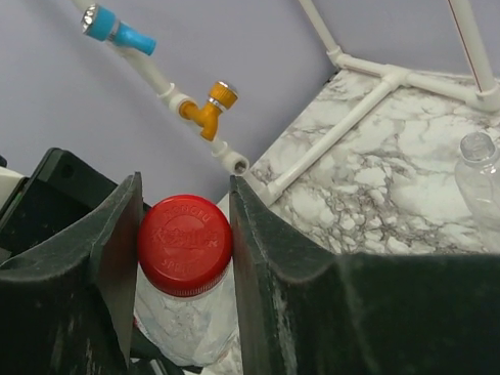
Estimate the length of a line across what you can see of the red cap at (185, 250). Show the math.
Actual size ≈ 3.3 cm
Edge pixels: (185, 195), (185, 296)
Size in pixels = 296 - 195 = 101 px
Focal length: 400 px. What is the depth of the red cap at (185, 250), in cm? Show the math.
Depth = focal length * actual size / size in pixels = 400 * 3.3 / 101 = 13.1 cm
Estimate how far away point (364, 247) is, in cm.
61.5
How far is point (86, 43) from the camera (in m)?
0.723
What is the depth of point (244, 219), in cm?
10.0
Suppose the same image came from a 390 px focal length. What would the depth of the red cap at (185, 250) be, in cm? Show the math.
Depth = focal length * actual size / size in pixels = 390 * 3.3 / 101 = 12.7 cm
